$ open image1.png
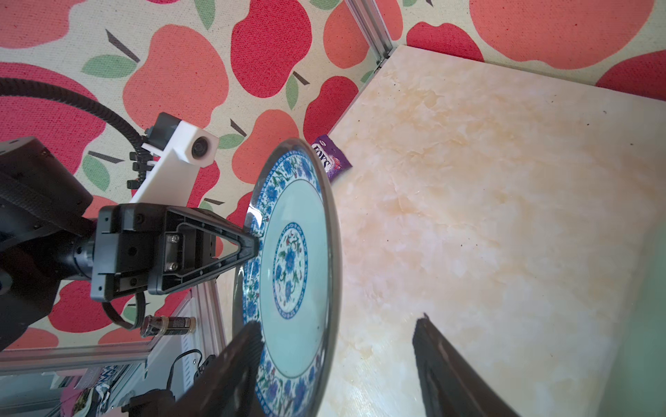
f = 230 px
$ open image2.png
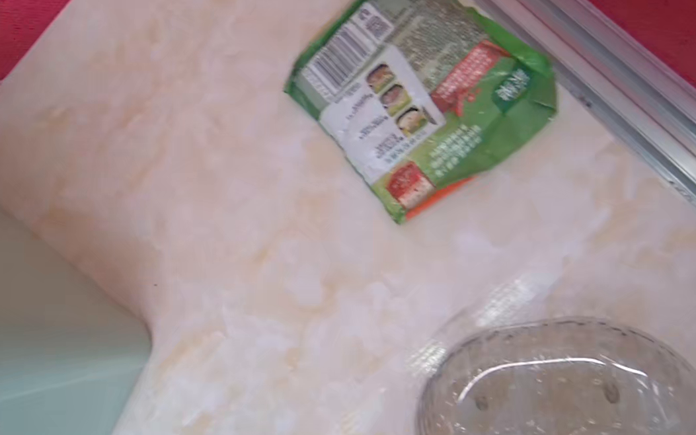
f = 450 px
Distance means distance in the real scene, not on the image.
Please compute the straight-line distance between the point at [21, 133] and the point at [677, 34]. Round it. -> About 53 centimetres.
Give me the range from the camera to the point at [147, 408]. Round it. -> About 32 centimetres.
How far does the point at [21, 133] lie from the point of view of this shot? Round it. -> About 41 centimetres.
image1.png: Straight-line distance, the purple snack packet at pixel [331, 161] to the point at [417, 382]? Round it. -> About 36 centimetres.
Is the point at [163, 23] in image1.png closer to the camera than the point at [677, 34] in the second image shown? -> No.
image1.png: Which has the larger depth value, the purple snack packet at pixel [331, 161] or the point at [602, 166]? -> The purple snack packet at pixel [331, 161].
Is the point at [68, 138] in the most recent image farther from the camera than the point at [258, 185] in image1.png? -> Yes.
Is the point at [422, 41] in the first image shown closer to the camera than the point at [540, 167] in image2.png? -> No.
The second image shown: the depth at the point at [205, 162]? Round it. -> About 35 centimetres.
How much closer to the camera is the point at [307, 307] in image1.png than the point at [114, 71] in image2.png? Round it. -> 28 centimetres.
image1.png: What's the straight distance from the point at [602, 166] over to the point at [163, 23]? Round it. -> About 62 centimetres.
